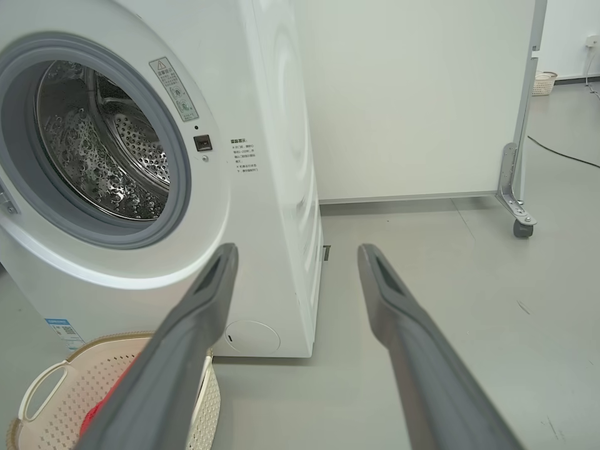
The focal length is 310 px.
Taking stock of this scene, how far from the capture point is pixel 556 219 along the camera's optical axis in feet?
3.34

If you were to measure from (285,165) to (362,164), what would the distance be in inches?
25.03

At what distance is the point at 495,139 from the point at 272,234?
879 mm

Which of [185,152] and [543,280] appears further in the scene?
[543,280]

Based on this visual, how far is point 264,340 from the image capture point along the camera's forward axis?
2.022 ft

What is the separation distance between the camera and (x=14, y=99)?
0.46m

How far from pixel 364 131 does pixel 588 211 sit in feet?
2.62

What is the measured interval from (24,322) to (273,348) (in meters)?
0.86

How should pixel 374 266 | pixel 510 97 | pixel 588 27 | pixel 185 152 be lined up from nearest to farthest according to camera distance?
pixel 374 266
pixel 185 152
pixel 510 97
pixel 588 27

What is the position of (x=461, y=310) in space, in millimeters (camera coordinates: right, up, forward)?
(391, -209, 745)

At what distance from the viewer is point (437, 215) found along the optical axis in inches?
44.83

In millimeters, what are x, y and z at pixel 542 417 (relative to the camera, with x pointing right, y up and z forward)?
(422, -332, 507)

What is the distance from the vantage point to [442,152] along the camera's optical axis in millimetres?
1033

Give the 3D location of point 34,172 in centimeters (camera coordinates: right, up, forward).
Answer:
(-48.9, 9.7, 53.2)

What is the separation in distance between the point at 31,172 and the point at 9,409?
1.835ft

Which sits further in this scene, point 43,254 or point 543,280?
point 543,280

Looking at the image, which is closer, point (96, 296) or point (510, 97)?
point (96, 296)

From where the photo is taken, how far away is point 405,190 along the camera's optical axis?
1.11 m

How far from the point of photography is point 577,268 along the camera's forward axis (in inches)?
32.08

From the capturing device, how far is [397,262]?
937mm

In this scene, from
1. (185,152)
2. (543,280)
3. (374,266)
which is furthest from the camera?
(543,280)

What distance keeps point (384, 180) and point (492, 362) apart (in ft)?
2.17

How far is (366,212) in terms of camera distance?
4.023ft
